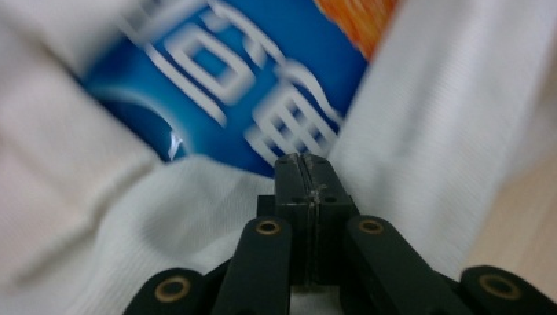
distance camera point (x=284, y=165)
9.7 cm

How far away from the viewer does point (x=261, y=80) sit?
10.7 cm

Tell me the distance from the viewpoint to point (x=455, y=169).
9.6 cm

